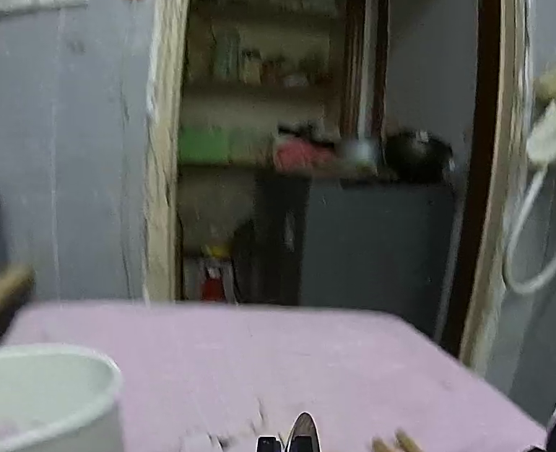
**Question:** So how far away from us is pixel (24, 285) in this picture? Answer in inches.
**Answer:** Looks like 25.7in.

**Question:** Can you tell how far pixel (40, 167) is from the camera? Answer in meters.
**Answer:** Roughly 0.677m.

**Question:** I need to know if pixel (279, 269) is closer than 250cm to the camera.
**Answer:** yep

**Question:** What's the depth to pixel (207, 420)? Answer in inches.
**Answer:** The camera is 11.6in from pixel (207, 420).

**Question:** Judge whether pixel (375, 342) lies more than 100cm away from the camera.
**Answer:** nope

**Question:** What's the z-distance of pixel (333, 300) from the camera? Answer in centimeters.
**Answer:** Roughly 123.6cm from the viewpoint.

